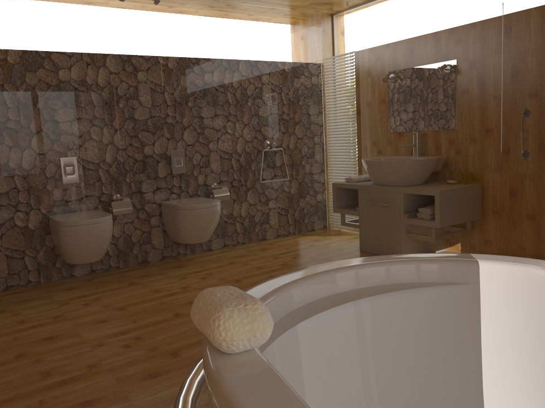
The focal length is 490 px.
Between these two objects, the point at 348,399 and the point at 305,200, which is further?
the point at 305,200

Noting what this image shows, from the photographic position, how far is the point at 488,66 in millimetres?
3543

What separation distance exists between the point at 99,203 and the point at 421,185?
8.27 feet

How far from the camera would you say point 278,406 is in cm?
63

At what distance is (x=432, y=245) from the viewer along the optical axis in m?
3.95

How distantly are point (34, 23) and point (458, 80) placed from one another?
10.3 ft

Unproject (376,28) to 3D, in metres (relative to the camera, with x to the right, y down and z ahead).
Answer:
(0.96, -1.62, 4.57)

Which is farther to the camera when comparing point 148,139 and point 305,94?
point 305,94

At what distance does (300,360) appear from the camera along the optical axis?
1.06m

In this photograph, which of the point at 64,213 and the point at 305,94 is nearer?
the point at 64,213

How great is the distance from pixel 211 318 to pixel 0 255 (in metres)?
3.37

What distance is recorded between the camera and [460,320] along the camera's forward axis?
1.18 metres

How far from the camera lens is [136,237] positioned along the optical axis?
4.08 meters

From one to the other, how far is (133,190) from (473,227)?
2713 millimetres

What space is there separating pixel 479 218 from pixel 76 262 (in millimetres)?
2983

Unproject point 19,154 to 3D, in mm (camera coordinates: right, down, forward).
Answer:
(-1821, -355, 3541)

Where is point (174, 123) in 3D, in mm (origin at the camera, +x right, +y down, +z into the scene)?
(-828, -682, 4176)

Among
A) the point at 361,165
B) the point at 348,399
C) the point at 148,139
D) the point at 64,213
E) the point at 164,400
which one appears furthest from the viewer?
the point at 361,165

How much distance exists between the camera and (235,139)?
451 cm

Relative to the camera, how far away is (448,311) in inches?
46.8

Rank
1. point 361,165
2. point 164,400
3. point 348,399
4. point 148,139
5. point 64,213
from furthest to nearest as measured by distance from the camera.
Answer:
point 361,165, point 148,139, point 64,213, point 164,400, point 348,399

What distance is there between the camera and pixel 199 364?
38.0 inches

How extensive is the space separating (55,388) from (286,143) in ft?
10.7
